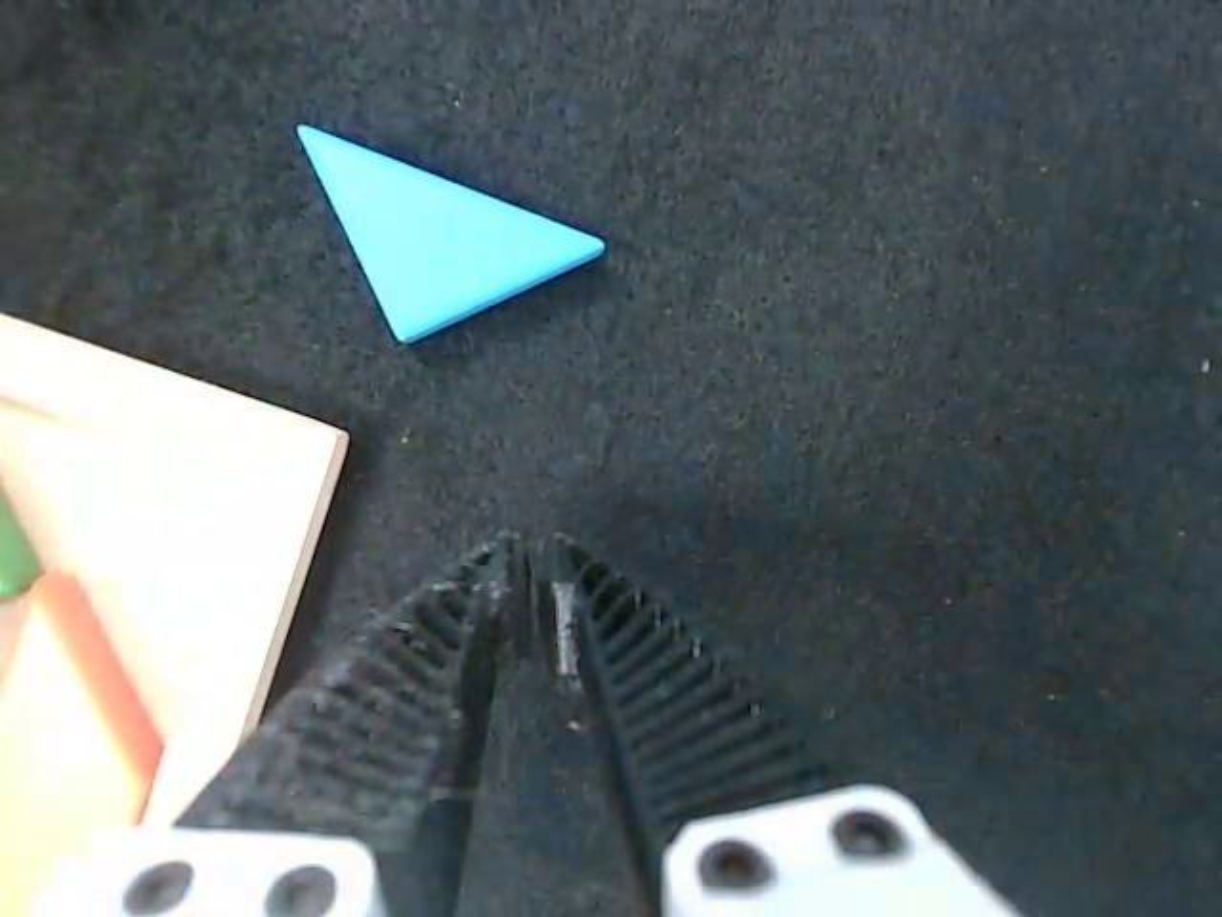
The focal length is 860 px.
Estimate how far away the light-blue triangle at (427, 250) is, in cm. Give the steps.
True size ≈ 2.4 cm
Opposite edges: (394, 336), (454, 182)
Size in the image = √((454 − 394)² + (336 − 182)²) = 165 px
Depth = focal length × true size / size in the image = 860 × 2.4 / 165 = 12.5 cm
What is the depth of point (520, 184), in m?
0.137
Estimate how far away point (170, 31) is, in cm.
13.2
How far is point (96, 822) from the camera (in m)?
0.133
